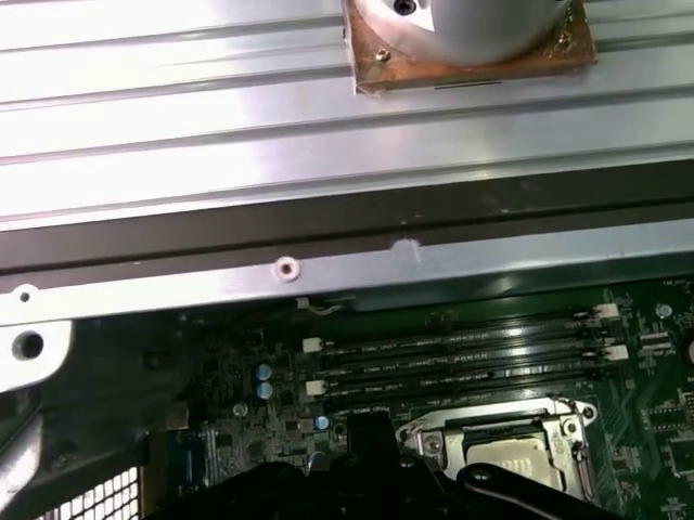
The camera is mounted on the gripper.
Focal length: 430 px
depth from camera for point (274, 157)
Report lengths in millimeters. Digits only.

270

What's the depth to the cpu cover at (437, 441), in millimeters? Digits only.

209

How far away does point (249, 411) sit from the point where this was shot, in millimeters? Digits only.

218

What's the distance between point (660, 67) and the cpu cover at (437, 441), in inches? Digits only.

11.0

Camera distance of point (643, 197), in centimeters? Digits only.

8.3

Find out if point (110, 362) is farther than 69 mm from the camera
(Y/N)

Y.

